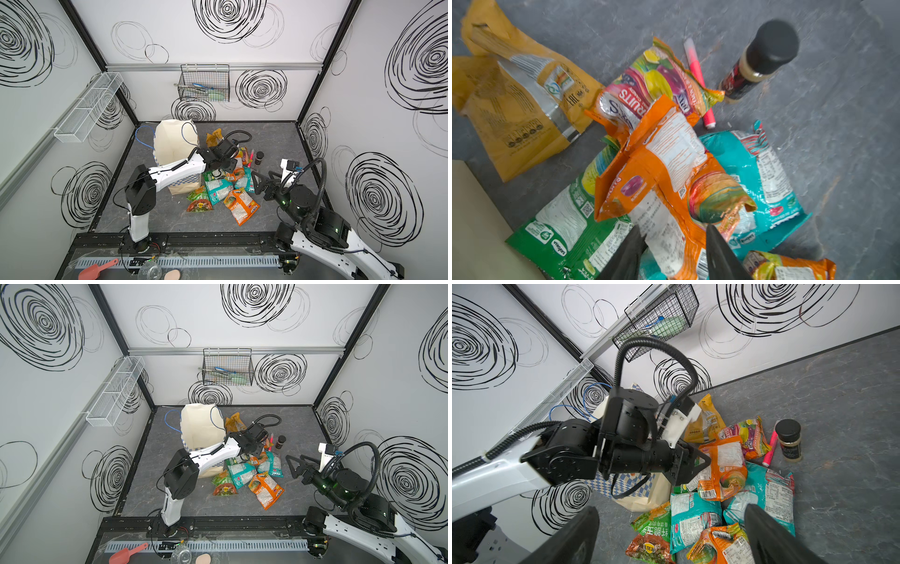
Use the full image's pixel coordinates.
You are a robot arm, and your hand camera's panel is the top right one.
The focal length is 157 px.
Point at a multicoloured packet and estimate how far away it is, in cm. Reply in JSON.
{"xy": [658, 82], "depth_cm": 20.5}
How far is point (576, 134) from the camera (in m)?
0.217
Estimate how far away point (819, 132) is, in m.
0.246
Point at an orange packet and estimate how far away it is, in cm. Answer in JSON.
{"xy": [658, 174], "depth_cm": 13.1}
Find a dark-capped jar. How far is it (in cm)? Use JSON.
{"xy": [757, 63], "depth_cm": 15.3}
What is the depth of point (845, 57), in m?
0.268
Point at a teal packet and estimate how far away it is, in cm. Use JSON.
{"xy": [762, 170], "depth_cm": 18.4}
